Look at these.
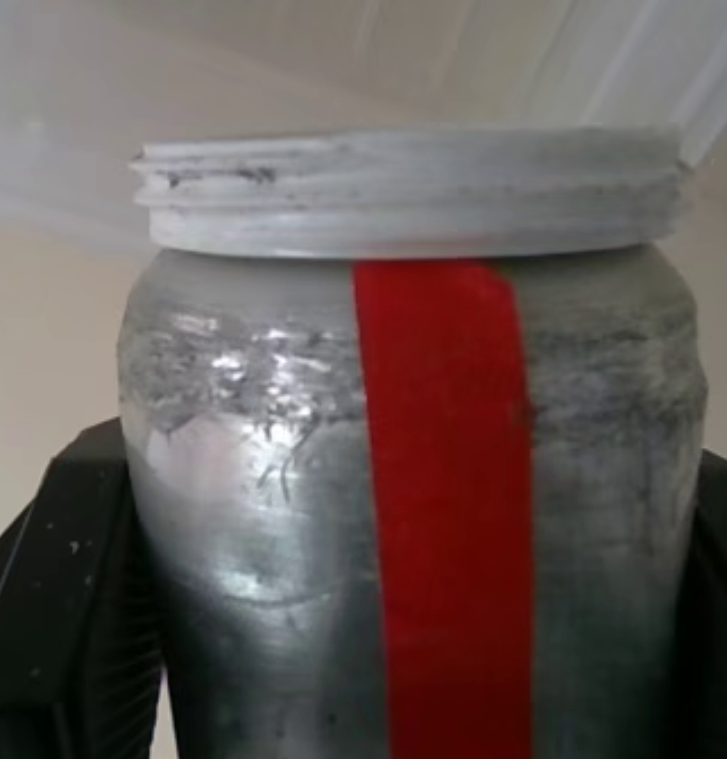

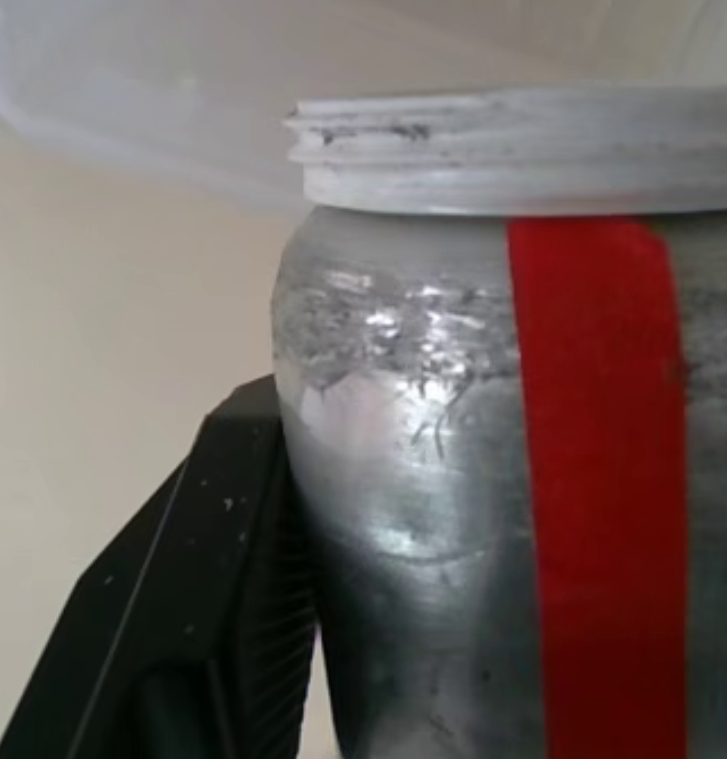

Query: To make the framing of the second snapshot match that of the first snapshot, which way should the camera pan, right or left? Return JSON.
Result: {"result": "right"}
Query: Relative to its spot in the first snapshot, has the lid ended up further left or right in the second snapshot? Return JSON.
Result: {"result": "right"}
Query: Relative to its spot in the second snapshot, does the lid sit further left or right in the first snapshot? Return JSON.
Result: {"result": "left"}
